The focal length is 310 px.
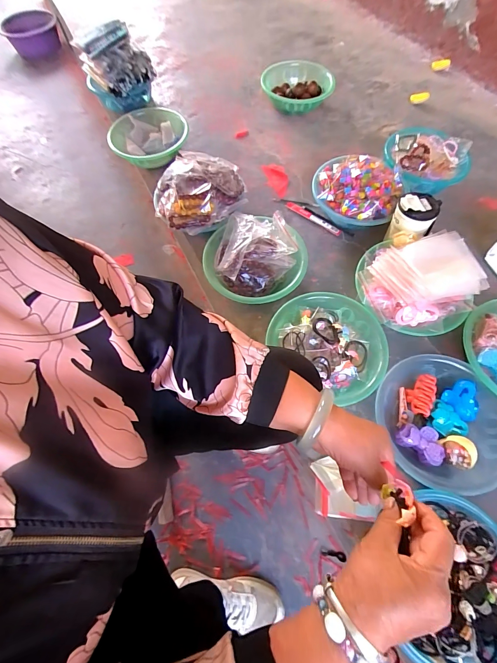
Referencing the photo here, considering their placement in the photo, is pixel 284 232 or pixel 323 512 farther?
pixel 284 232

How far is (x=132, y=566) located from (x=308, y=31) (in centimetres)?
196.3

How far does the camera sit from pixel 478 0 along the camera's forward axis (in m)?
0.983

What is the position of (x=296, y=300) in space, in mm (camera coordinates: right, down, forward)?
(105, -68, 670)

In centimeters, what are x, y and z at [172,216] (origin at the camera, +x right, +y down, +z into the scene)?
(-18.8, -28.4, 75.8)

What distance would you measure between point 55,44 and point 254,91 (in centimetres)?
149.7

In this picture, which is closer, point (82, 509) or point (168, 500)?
point (82, 509)

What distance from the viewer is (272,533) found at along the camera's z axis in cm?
70.6

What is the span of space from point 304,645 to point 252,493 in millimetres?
530

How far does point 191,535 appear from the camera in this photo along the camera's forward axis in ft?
2.299

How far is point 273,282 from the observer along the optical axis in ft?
2.376

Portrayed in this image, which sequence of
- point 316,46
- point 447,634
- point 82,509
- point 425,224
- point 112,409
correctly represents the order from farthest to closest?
point 316,46, point 425,224, point 447,634, point 112,409, point 82,509

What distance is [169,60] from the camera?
4.378 feet

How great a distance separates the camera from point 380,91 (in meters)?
1.110

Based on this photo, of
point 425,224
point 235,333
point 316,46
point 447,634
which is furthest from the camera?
point 316,46

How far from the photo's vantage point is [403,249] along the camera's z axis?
0.641 meters

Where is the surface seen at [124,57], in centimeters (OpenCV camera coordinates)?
(-41.6, -91.7, 102.7)

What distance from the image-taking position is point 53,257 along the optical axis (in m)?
0.211

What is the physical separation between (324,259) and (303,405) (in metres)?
0.554

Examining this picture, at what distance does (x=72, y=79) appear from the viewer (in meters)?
1.781

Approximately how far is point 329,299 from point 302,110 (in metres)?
0.753

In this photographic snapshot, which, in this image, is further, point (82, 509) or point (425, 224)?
point (425, 224)

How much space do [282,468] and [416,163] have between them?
2.810 feet
